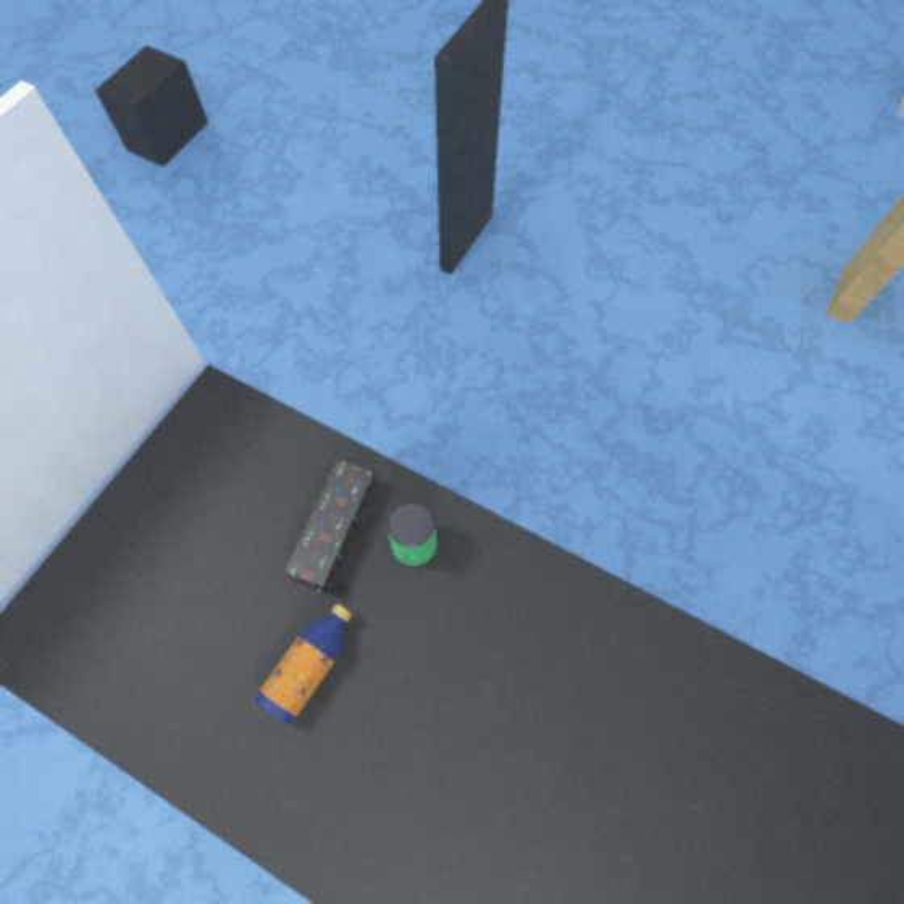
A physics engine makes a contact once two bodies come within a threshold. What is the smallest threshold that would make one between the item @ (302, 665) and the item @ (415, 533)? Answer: about 0.117 m
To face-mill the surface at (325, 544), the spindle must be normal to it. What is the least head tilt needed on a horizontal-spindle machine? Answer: about 90 degrees
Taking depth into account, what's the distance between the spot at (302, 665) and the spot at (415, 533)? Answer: about 0.252 m
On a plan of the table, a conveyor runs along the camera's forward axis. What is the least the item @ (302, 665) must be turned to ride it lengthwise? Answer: about 33 degrees
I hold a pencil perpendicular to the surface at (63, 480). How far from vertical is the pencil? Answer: about 90 degrees
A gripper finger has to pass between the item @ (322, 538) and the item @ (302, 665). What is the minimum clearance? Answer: about 0.030 m
